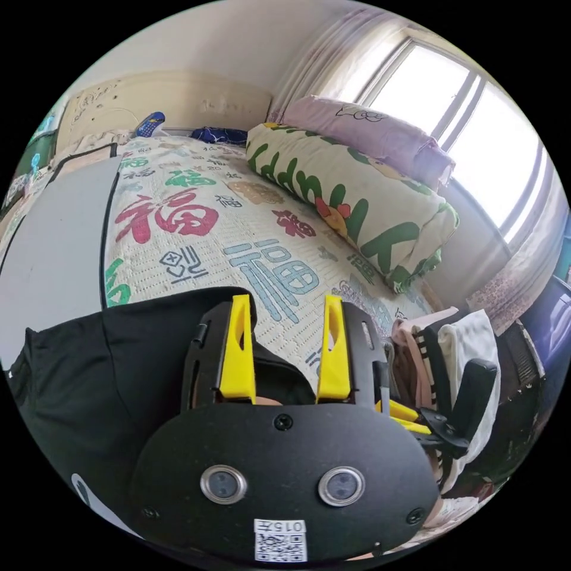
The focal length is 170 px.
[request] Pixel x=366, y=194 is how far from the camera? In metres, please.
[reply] Approximately 0.47 metres.
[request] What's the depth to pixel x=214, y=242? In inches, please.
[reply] Approximately 13 inches.
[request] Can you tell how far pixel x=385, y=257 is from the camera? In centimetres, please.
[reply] Approximately 51 centimetres.
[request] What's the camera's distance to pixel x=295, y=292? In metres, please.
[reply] Approximately 0.36 metres.
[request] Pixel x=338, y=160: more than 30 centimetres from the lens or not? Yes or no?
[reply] Yes.
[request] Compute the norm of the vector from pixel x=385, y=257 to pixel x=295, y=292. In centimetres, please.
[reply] Approximately 38 centimetres.
